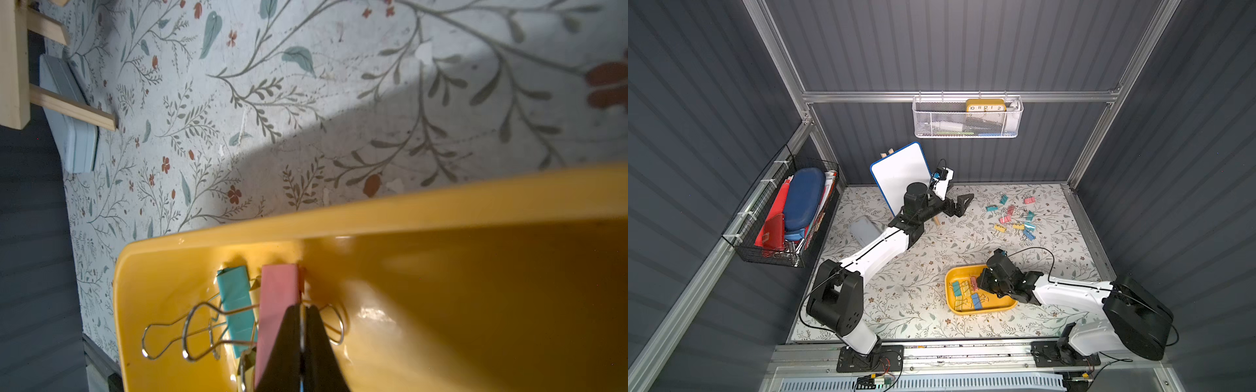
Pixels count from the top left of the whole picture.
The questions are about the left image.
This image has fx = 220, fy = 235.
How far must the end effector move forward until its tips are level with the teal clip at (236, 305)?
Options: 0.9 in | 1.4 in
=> 1.4 in
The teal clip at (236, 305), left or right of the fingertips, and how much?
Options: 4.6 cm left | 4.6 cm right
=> 4.6 cm left
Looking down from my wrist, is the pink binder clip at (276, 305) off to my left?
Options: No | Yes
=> Yes
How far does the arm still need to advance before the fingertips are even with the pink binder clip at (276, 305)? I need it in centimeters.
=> 0.6 cm.
